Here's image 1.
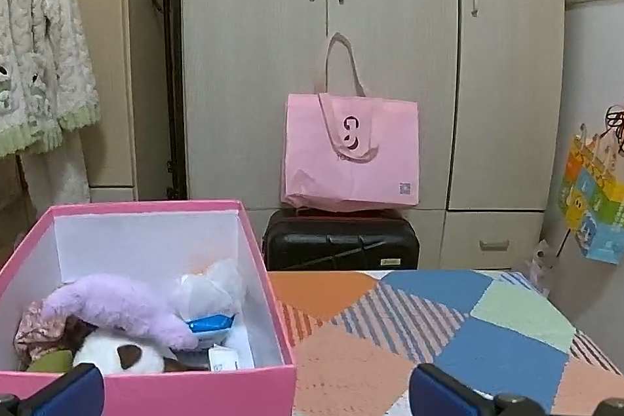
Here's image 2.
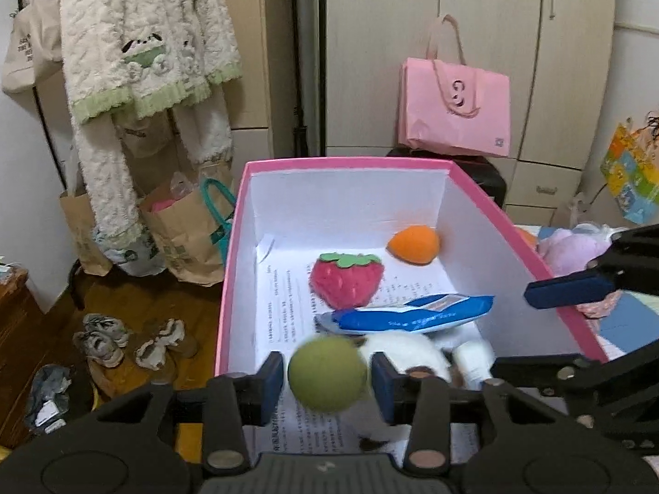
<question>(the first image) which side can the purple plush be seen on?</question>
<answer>Left</answer>
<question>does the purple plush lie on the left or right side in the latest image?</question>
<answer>Right</answer>
